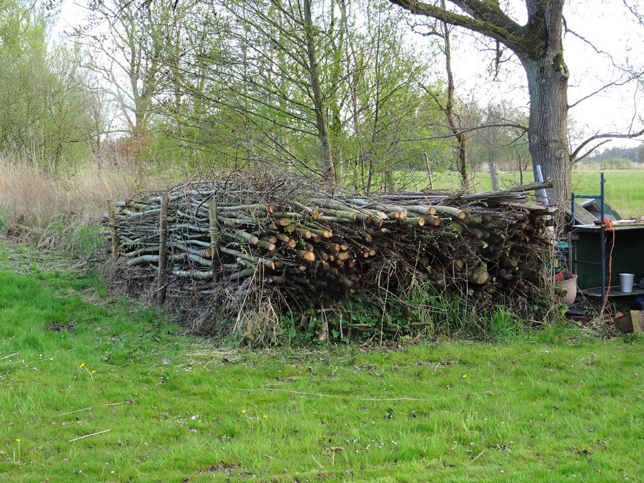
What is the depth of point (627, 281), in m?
8.85
